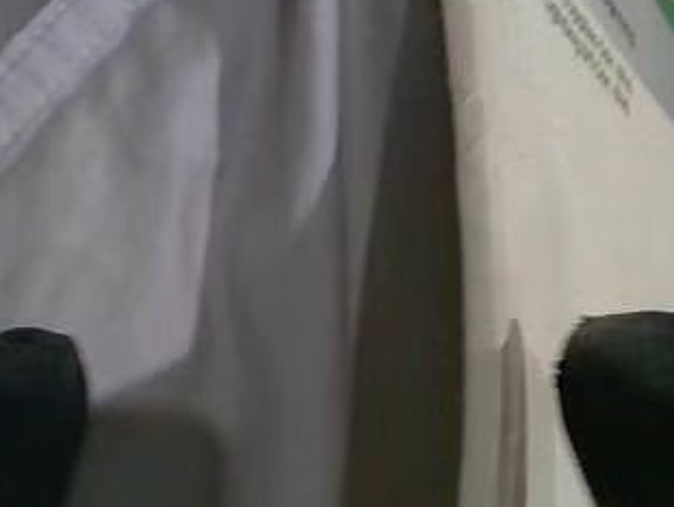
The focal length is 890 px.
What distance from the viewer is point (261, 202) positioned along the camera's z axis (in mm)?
119

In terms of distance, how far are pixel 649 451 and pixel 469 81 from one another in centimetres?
5.3

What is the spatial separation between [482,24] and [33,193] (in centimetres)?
6.3

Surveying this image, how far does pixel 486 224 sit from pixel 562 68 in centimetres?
5.4

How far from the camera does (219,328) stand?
0.382 feet

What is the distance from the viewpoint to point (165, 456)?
0.112 meters

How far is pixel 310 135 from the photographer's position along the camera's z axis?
117 millimetres

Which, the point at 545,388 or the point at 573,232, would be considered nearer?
the point at 545,388

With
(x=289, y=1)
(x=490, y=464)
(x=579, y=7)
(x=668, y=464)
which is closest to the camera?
(x=668, y=464)

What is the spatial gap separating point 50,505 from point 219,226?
46 millimetres

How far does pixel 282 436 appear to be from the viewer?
111 mm

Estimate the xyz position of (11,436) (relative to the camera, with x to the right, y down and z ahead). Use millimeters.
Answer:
(-28, 16, 74)

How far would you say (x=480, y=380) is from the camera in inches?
4.01

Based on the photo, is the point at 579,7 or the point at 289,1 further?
the point at 579,7

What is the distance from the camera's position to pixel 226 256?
0.117 metres

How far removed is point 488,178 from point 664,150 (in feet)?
0.348

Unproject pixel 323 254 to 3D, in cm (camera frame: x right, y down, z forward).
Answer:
(-0.2, 0.0, 11.5)

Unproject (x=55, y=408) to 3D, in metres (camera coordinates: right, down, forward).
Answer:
(-0.028, 0.016, 0.084)

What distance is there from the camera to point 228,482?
0.111 meters

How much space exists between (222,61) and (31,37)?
0.027m

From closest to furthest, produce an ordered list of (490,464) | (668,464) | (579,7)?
(668,464) < (490,464) < (579,7)

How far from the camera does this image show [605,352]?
0.293 ft
